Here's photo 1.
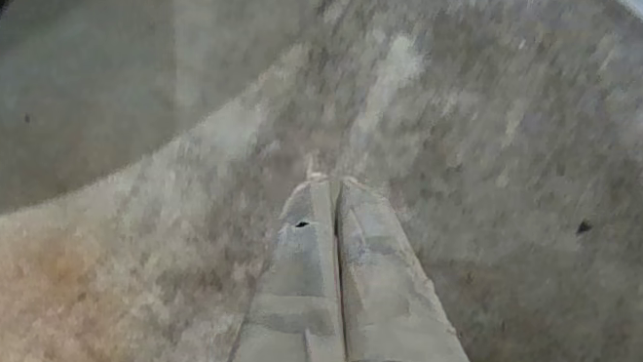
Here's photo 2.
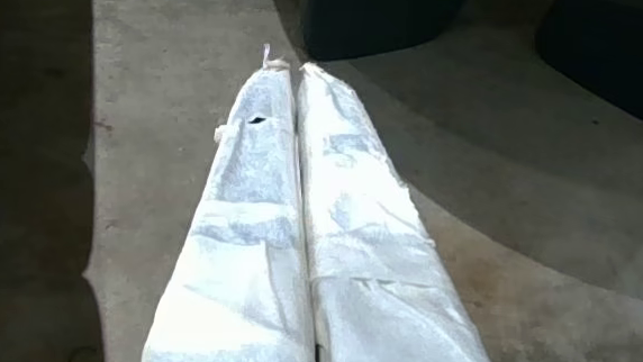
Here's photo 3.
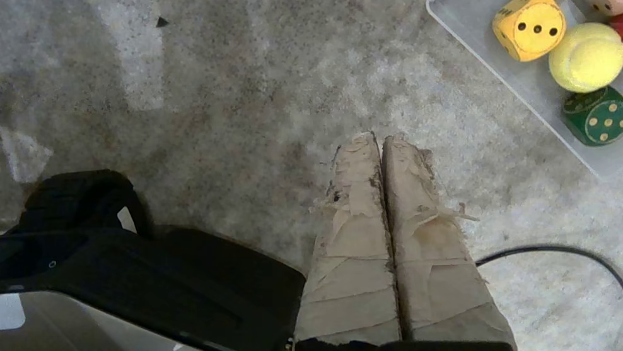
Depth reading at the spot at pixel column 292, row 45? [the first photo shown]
roughly 23.0 inches
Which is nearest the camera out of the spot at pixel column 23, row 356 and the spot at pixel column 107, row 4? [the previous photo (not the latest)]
the spot at pixel column 23, row 356
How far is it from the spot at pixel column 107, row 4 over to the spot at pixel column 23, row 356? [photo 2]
roughly 20.0 inches
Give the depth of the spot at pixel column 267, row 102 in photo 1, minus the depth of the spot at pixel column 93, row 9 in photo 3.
5.2 inches
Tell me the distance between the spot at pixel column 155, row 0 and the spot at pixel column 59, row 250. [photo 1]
roughly 9.6 inches
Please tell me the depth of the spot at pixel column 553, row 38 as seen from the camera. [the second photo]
roughly 42.9 inches
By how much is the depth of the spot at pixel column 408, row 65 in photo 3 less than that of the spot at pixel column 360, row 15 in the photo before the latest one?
20.9 inches
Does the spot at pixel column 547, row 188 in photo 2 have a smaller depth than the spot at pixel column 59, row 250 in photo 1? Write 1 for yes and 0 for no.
0
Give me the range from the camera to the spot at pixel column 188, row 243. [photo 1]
roughly 22.1 inches
